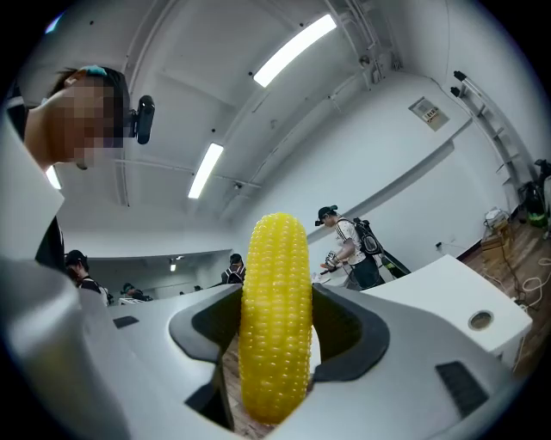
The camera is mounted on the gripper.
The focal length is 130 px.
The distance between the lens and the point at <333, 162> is 1.97 m.
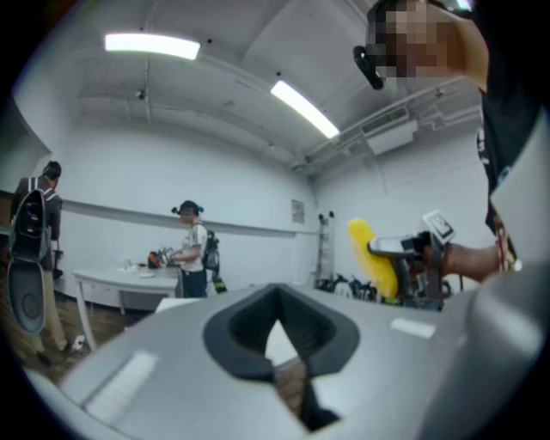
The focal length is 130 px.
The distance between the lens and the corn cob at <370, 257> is 0.19 m.
